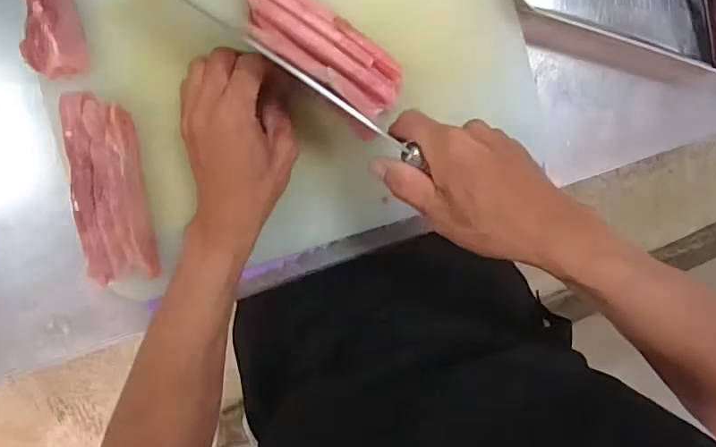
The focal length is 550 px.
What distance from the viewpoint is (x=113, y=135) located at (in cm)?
37.7

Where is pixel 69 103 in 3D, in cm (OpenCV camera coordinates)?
(-21.1, -9.0, 35.7)

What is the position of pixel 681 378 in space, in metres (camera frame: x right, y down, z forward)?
(0.200, 0.094, 0.288)

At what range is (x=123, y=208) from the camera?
1.264ft

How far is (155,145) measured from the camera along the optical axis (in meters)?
0.410

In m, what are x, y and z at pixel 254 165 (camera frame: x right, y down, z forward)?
(-0.070, -0.040, 0.368)

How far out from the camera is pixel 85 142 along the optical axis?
0.365 metres

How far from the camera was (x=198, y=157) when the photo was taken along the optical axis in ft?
1.204

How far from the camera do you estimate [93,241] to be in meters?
0.380

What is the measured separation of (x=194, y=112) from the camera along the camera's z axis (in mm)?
362

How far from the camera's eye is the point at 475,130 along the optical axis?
341mm

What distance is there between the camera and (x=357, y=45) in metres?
0.392
